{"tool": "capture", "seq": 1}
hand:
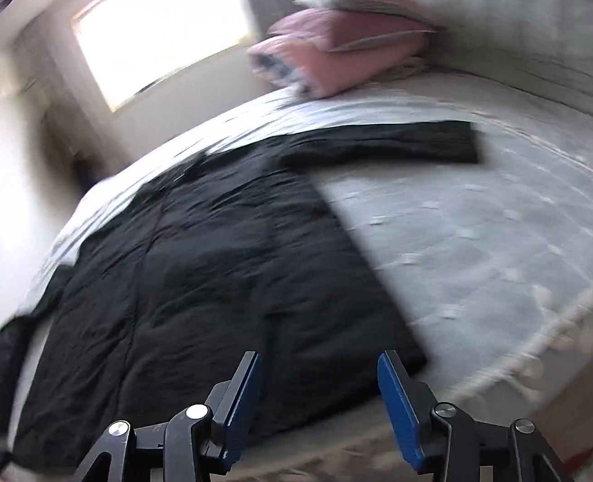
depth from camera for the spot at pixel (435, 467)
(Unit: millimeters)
The depth is 52 millimetres.
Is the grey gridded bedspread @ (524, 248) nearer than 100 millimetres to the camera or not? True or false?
false
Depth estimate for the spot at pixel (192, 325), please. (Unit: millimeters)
The spot at pixel (192, 325) sits about 257 millimetres away.
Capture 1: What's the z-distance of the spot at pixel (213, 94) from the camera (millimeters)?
That's 2238 millimetres.
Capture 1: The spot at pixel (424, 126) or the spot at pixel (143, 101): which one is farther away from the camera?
The spot at pixel (143, 101) lies farther out.
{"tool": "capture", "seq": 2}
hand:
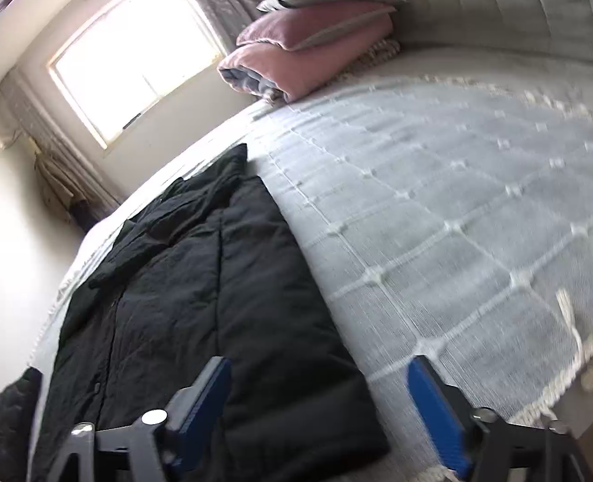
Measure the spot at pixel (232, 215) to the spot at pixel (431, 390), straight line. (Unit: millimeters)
Roughly 304 millimetres.
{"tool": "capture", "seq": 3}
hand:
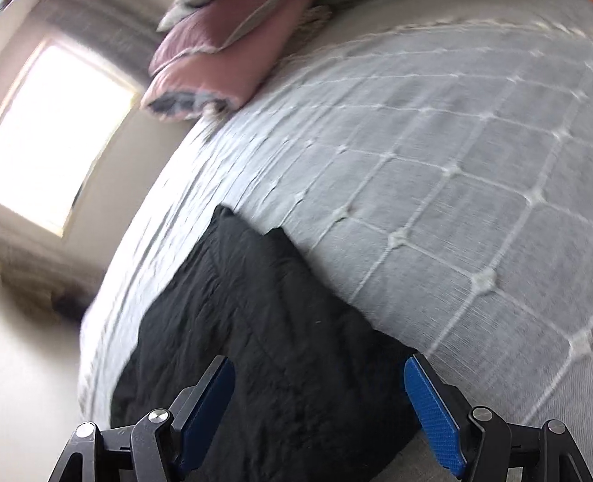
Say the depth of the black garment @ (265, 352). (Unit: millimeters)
I'd say 166 millimetres.
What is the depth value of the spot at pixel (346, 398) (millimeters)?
Roughly 117 millimetres.
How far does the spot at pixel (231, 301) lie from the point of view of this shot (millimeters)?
The spot at pixel (231, 301) sits about 225 millimetres away.
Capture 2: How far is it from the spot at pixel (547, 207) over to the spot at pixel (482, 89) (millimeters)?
Close to 339 millimetres.
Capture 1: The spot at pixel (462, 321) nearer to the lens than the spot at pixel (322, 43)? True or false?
true
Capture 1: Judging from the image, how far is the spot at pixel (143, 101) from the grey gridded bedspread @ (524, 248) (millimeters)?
Somewhere around 2803 millimetres.
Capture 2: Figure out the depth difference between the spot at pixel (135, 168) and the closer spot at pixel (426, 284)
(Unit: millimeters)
The spot at pixel (135, 168) is farther by 2106 millimetres.
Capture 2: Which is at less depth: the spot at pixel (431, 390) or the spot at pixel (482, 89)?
It looks like the spot at pixel (431, 390) is nearer.
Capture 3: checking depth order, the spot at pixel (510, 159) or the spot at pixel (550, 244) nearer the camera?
Closer: the spot at pixel (550, 244)
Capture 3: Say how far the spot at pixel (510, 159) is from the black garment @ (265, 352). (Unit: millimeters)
Around 217 millimetres.
